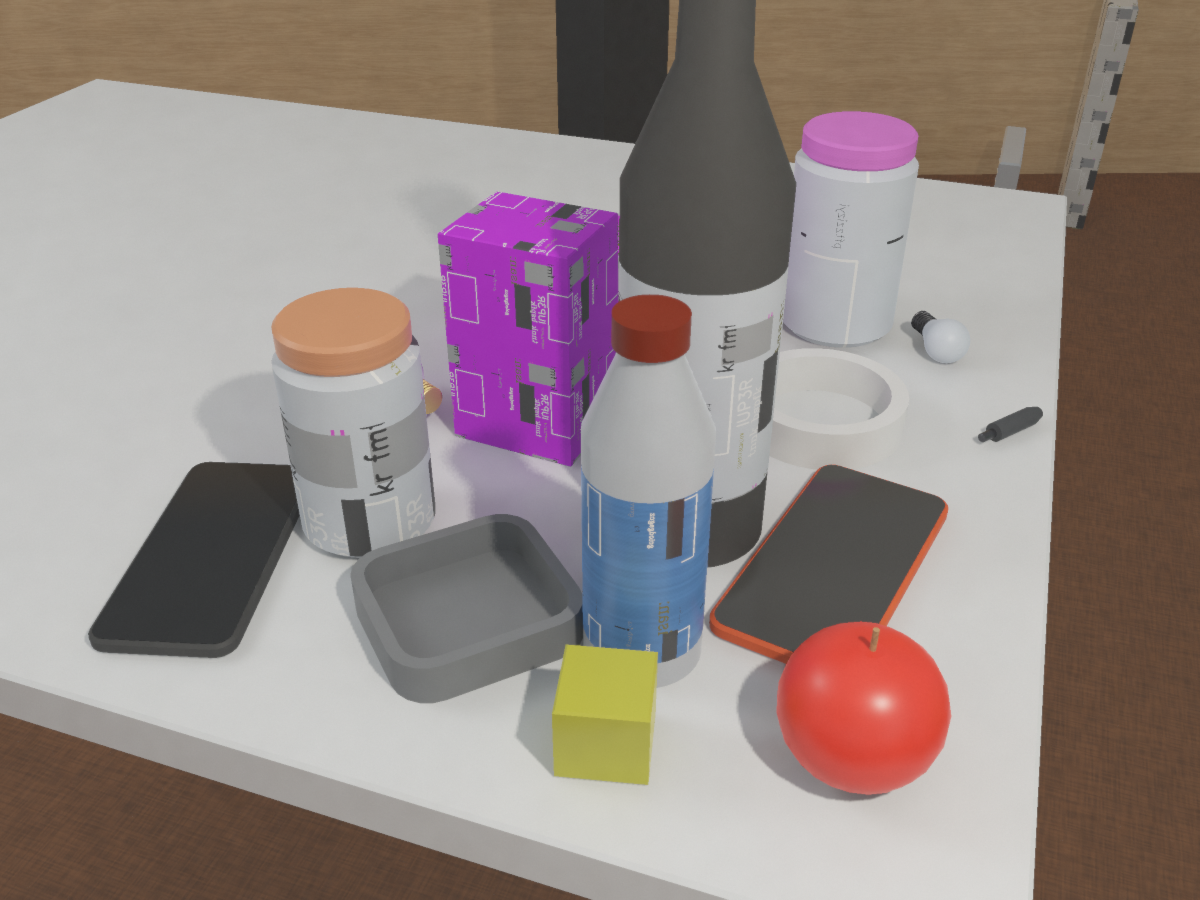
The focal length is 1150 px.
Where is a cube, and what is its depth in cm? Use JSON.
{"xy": [605, 714], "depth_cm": 43.9}
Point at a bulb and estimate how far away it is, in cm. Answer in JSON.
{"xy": [942, 337], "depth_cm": 71.7}
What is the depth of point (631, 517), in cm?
44.9
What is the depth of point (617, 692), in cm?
44.8
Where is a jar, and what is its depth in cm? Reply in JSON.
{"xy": [849, 227], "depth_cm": 69.8}
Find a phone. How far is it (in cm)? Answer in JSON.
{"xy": [202, 564], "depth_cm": 55.8}
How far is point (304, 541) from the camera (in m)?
0.59
